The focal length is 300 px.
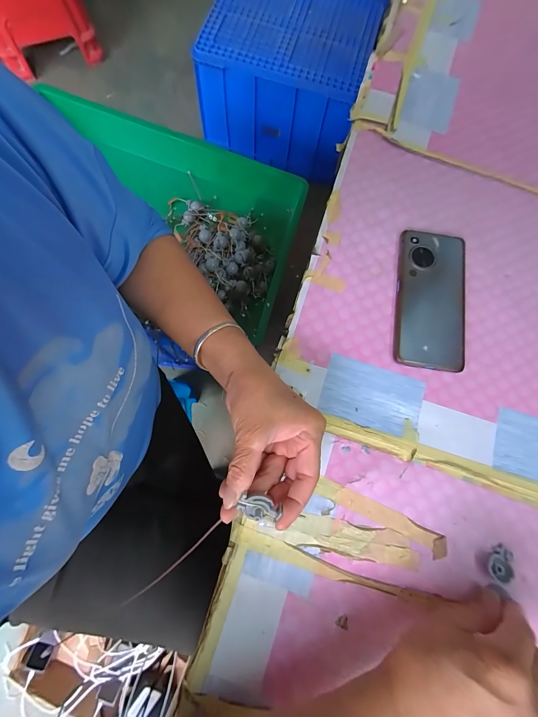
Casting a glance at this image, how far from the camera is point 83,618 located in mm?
360

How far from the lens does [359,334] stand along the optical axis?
34.6 cm

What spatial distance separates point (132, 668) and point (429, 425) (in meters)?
1.013

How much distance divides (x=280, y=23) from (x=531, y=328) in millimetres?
1299

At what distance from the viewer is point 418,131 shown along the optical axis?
0.411 m

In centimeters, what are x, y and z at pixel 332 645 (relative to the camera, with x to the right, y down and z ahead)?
(5.8, 26.3, 27.8)

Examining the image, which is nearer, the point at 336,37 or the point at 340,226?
the point at 340,226

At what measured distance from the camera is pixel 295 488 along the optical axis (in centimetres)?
25.1

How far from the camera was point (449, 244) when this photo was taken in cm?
36.3

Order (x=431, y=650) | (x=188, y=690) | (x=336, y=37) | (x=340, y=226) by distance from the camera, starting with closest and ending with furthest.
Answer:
(x=431, y=650)
(x=188, y=690)
(x=340, y=226)
(x=336, y=37)

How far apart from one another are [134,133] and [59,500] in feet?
2.243

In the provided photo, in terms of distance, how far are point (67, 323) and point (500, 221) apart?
1.600ft

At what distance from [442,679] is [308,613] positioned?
0.112m

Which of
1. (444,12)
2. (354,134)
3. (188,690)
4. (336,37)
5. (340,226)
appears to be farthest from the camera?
(336,37)

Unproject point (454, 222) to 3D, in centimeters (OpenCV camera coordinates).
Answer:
(23.4, -17.1, 38.2)

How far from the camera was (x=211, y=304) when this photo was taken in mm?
319

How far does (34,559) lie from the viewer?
0.214 m

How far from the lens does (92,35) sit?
1.247 meters

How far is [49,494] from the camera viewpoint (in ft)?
0.725

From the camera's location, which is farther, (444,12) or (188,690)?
(444,12)

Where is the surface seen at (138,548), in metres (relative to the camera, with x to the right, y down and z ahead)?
(-0.165, 0.241, 0.384)

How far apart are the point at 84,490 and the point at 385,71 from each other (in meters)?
0.645

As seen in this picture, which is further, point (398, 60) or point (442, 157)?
point (398, 60)
